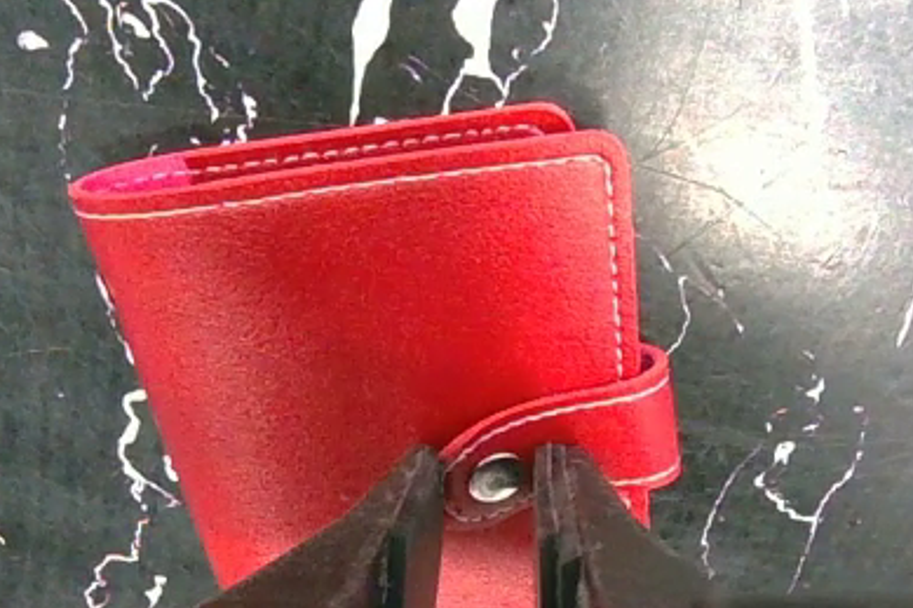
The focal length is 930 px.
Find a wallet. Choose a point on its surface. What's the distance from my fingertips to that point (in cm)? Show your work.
Where the fingertips would meet: at (488, 463), depth ≈ 14.9 cm
Wallet: at (346, 296), depth ≈ 13.2 cm
Forward = object depth - fingertip depth = 13.2 - 14.9 = -1.7 cm
Right of the fingertips ≈ -2.0 cm
Down from the fingertips ≈ -2.6 cm
Straight-line distance = √(forward² + right² + down²) = √((-1.7)² + (-2.0)² + (-2.6)²) = 3.7 cm
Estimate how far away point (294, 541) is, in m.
0.153
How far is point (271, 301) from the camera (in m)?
0.132
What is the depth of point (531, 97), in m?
0.135
